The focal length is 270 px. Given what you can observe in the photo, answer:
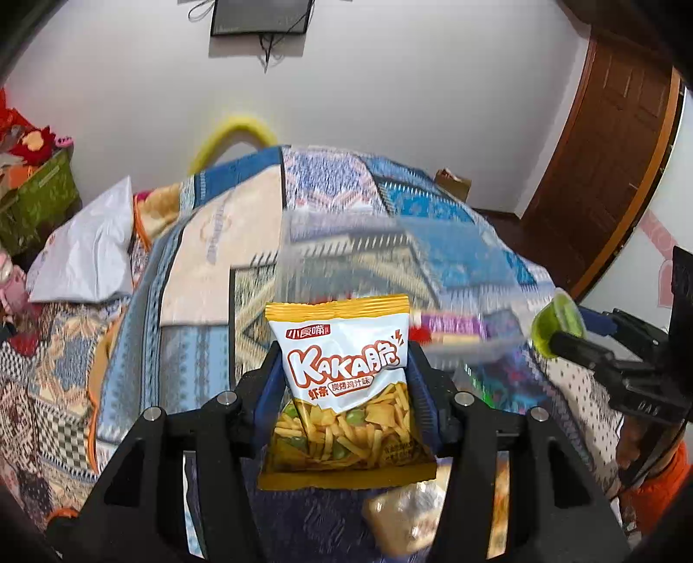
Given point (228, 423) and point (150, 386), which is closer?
point (228, 423)

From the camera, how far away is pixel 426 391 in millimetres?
83

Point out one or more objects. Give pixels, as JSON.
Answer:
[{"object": "wooden door", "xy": [607, 164]}, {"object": "white pillow", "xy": [90, 256]}]

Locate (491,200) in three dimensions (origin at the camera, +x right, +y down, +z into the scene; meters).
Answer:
(1.115, -0.612, 1.767)

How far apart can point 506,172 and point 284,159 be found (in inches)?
71.52

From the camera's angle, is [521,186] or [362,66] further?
[521,186]

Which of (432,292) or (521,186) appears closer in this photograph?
(432,292)

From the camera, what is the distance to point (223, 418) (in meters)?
0.065

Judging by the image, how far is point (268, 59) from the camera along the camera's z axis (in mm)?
809

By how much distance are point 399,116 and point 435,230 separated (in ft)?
3.589

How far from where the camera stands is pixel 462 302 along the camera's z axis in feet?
1.049

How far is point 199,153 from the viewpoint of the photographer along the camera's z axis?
1.022m

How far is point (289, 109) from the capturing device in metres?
1.016

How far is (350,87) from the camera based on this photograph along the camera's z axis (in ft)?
3.286

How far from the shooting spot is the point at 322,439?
0.291 feet

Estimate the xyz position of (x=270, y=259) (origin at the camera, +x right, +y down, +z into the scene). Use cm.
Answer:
(-9.8, -2.6, 33.0)

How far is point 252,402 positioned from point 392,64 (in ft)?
4.549

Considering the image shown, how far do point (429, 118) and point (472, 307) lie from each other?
1.292 m
